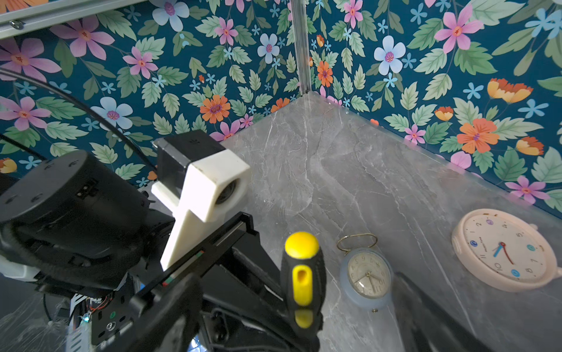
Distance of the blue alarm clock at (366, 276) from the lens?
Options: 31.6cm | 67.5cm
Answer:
31.6cm
